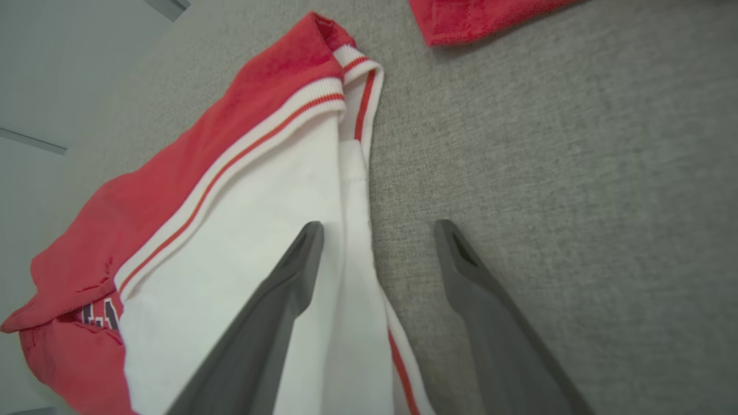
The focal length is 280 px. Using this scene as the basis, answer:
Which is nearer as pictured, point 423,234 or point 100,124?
point 423,234

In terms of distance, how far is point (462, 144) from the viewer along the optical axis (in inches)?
3.49

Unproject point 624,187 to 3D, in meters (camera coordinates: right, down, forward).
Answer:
(0.062, -0.005, 0.068)

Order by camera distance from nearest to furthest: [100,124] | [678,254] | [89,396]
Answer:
[678,254]
[89,396]
[100,124]

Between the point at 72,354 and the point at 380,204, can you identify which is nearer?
the point at 380,204

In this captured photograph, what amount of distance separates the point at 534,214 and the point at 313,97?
0.264 ft

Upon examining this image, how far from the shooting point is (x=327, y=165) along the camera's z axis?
0.103 metres

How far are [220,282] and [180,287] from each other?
0.091 ft

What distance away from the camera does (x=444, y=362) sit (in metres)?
0.085

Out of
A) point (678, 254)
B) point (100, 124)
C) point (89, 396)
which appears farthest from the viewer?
point (100, 124)

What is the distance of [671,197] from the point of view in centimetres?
6.3

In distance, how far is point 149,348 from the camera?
0.443ft

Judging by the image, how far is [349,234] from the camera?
0.324 ft

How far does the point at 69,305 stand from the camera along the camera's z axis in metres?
0.213

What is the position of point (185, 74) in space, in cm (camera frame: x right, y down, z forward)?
(-13.0, -9.4, 19.9)

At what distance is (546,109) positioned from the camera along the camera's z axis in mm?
78

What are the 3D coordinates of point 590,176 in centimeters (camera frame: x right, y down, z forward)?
(5.6, -0.7, 7.1)

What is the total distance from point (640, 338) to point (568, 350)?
0.016 m

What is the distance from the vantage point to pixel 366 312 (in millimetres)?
92

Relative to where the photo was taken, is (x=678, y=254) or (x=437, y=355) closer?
(x=678, y=254)

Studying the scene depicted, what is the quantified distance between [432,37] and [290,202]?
7.6 cm

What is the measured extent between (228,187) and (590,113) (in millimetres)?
130

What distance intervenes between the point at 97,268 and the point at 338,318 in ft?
0.700
